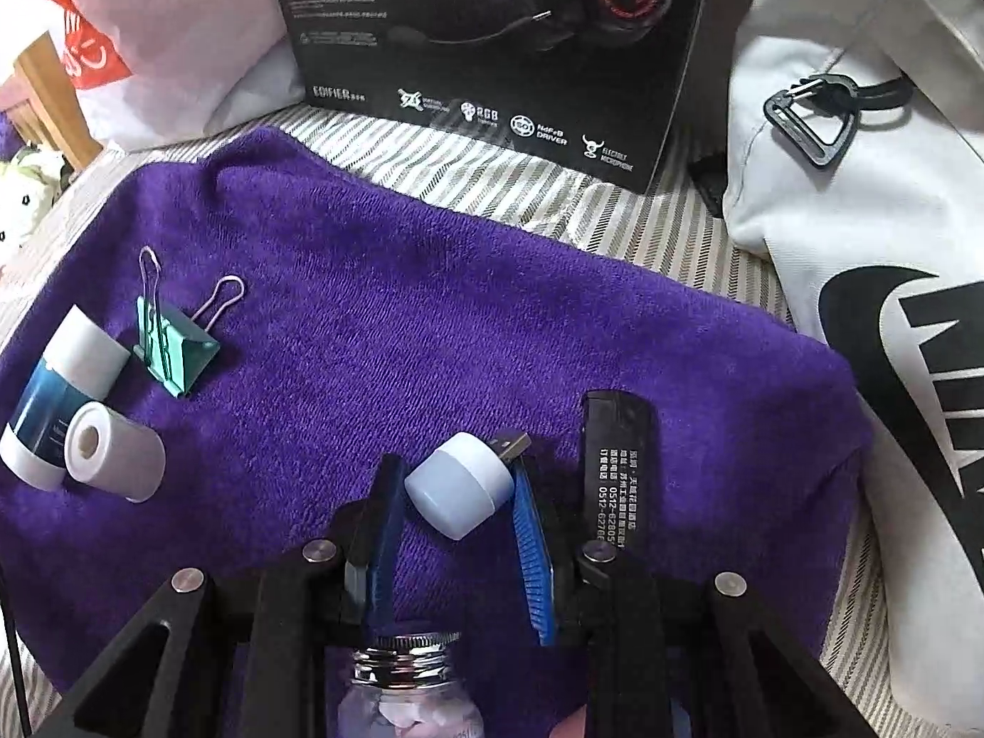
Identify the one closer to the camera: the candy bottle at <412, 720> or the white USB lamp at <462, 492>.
the candy bottle
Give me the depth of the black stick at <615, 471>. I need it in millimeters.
~115 millimeters
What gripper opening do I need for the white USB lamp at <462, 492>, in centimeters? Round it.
~2 centimeters
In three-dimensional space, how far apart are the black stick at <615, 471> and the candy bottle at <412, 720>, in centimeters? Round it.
~8 centimeters
